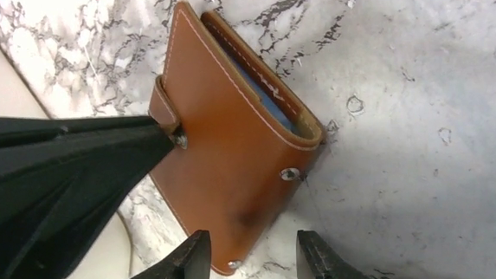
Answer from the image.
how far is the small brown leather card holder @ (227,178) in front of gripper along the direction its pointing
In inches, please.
approximately 0.8 inches
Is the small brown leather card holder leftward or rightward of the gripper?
left
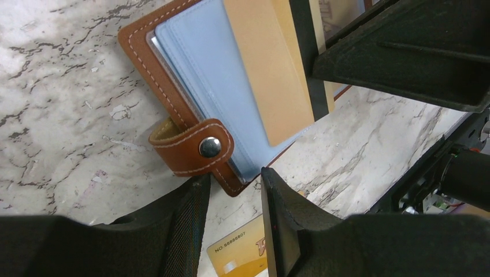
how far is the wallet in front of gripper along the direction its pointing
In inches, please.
approximately 0.8 inches
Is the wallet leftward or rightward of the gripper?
left
